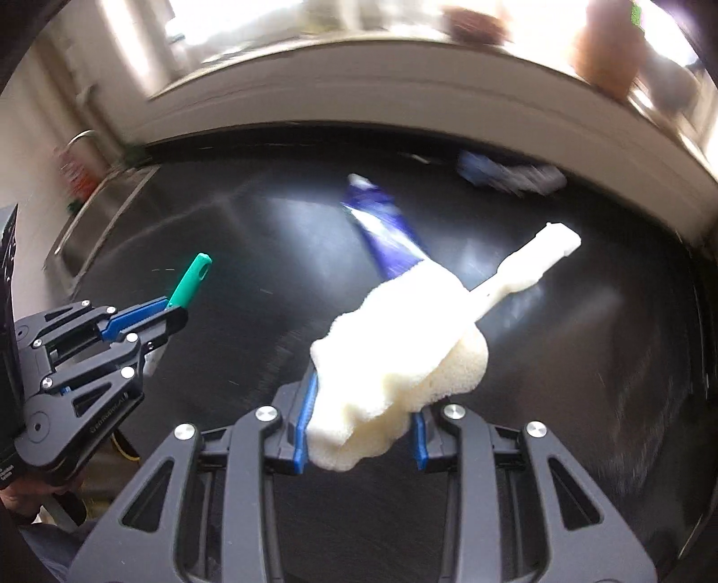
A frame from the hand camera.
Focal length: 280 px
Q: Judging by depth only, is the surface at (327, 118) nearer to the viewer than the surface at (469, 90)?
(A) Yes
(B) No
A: B
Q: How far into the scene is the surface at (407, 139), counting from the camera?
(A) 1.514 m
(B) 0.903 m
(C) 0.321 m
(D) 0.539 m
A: C
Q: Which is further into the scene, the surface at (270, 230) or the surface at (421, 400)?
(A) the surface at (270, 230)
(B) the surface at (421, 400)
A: A
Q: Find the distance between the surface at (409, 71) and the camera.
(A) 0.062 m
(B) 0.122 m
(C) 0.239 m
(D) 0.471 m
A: C
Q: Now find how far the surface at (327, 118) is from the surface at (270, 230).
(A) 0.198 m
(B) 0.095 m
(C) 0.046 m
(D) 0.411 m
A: A
